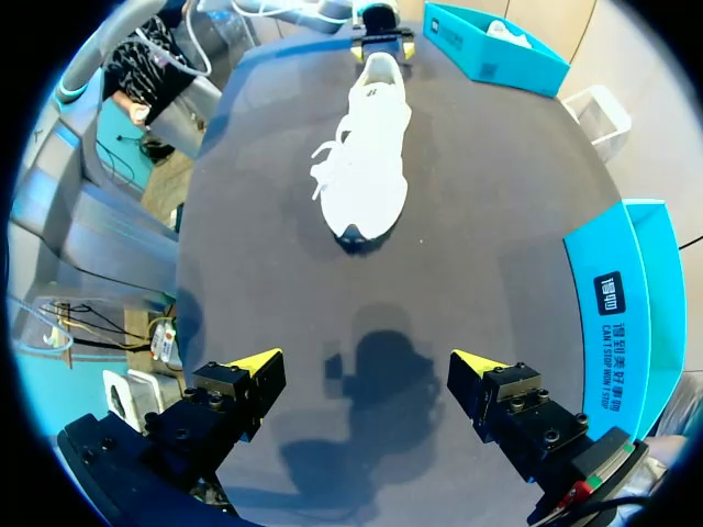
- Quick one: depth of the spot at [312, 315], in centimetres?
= 27.3
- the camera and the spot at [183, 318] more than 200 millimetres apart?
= yes
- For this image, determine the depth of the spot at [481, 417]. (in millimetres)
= 69
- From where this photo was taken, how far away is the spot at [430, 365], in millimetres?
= 251
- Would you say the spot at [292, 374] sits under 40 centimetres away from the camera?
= yes
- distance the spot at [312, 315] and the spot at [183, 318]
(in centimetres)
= 23.2
